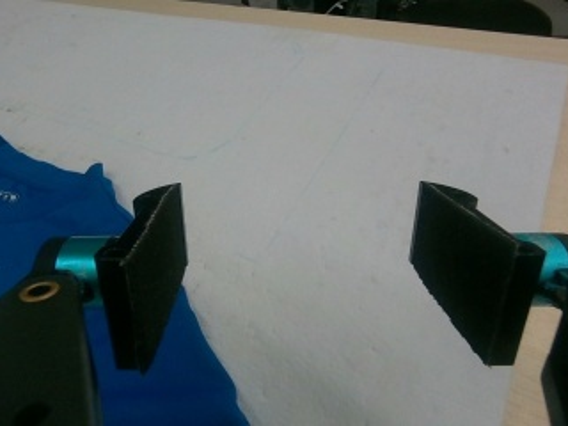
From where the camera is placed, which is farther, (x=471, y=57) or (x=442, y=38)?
(x=442, y=38)

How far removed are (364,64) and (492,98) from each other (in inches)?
4.00

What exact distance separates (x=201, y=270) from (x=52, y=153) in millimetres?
179

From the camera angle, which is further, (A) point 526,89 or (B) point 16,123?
(B) point 16,123

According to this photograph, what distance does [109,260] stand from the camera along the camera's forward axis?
0.071m

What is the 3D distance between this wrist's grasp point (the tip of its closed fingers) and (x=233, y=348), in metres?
0.089

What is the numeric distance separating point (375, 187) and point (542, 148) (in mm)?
104

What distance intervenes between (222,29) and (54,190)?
0.251 m

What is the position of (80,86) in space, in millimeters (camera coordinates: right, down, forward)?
(-196, -123, 359)

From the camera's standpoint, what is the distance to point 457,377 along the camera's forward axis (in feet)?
0.527

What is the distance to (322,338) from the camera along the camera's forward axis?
176 millimetres

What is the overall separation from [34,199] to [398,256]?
0.236 meters

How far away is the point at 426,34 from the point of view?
347mm

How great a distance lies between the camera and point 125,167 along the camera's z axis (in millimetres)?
270

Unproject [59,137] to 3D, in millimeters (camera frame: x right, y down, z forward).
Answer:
(-184, -62, 304)

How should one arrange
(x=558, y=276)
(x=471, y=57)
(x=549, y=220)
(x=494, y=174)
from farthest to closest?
(x=471, y=57) > (x=494, y=174) > (x=549, y=220) > (x=558, y=276)

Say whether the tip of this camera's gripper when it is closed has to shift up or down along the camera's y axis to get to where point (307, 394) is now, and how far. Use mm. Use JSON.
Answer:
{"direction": "down", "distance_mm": 69}

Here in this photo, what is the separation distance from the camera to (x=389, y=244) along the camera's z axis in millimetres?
206

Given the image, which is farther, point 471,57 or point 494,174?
point 471,57

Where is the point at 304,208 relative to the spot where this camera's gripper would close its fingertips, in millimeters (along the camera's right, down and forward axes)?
(10, -9, 115)

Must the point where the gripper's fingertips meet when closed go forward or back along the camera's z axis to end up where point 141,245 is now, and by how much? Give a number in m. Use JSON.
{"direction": "back", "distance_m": 0.035}

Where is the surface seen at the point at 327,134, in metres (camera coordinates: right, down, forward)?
(0.030, -0.055, 0.270)

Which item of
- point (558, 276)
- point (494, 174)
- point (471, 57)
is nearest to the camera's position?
point (558, 276)

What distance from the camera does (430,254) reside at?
98 mm

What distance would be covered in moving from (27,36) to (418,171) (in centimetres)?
50.0

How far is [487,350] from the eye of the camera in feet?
0.260

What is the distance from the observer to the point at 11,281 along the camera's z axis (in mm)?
209
